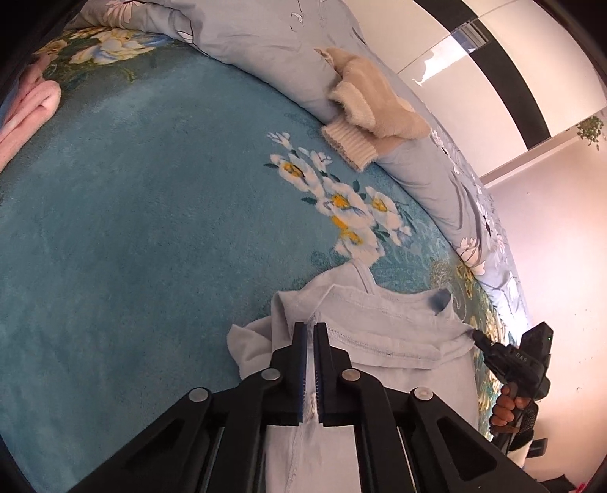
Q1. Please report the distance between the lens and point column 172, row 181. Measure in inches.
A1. About 6.1 in

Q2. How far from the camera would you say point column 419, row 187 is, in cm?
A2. About 35.1 cm

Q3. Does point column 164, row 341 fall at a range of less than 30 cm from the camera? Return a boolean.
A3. True

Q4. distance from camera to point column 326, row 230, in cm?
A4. About 23.1 cm

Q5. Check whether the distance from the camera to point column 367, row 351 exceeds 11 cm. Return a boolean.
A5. True

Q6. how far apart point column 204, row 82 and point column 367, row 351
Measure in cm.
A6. About 35.8 cm

